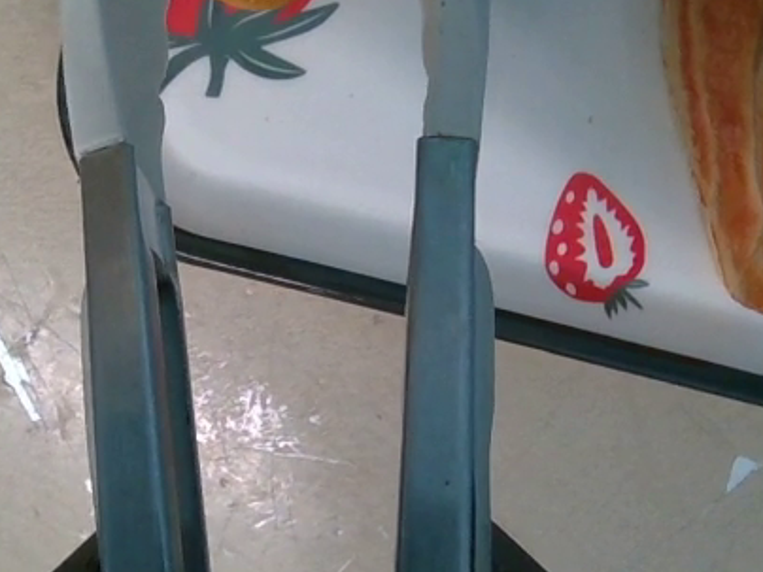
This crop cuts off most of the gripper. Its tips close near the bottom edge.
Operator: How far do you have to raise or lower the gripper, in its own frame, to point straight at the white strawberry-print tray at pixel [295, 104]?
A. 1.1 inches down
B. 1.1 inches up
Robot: B. 1.1 inches up
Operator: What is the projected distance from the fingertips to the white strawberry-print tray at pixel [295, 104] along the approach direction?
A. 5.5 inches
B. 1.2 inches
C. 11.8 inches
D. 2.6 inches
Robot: A. 5.5 inches
